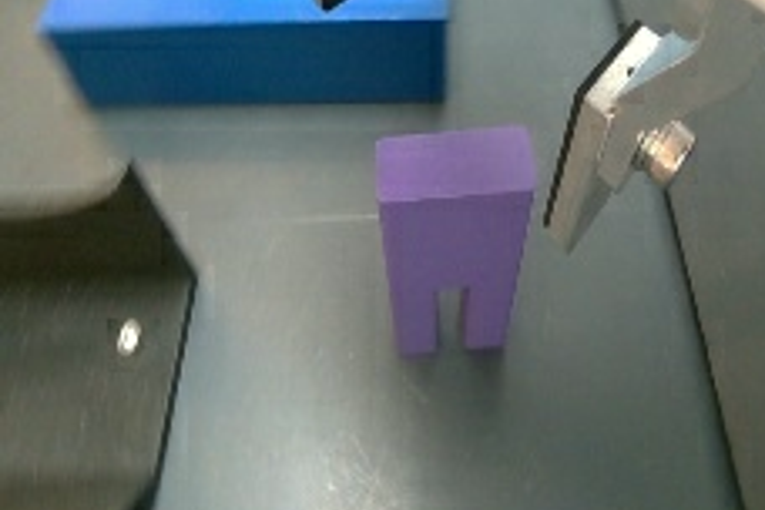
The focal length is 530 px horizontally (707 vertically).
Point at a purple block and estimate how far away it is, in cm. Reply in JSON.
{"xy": [454, 206], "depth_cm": 17.3}
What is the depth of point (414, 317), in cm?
22.4
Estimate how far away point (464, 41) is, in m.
0.342
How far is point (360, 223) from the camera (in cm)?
28.4
